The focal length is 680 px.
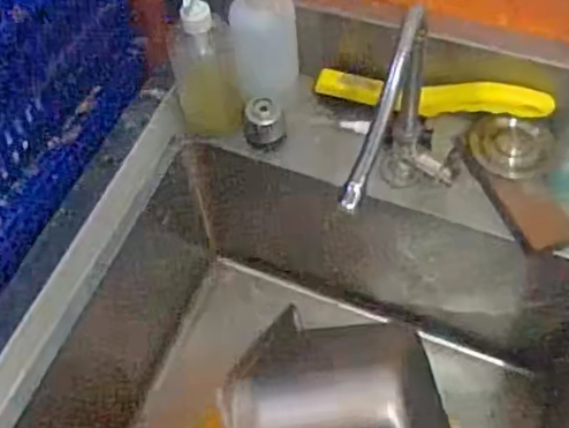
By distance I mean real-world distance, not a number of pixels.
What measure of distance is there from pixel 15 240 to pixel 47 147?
0.101 metres

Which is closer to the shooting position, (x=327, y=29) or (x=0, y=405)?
(x=0, y=405)

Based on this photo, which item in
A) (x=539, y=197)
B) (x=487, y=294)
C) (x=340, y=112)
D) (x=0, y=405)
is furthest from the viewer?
(x=487, y=294)

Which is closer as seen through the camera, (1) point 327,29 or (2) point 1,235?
(2) point 1,235

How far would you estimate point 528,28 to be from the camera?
0.679 m

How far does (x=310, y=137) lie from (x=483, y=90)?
0.194m

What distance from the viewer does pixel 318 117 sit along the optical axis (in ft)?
2.574

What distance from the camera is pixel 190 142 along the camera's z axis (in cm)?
79.0

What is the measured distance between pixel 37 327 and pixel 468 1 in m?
0.541

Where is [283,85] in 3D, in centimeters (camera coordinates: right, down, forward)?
(-0.1, -14.2, 74.1)

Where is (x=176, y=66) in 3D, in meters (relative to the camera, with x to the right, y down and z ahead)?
(-0.120, -0.165, 0.744)

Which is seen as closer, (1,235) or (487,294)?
(1,235)

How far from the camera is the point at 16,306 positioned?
0.714m

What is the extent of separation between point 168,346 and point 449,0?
583mm

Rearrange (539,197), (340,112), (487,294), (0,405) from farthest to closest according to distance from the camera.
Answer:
(487,294)
(340,112)
(539,197)
(0,405)

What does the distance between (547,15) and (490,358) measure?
45.3 centimetres

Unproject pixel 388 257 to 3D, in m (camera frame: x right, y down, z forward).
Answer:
(0.141, 0.057, 0.943)

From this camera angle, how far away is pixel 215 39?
28.80 inches

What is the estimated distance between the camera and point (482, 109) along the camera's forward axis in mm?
727

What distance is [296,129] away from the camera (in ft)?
2.583

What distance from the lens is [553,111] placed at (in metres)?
0.708

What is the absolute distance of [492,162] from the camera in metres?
0.736
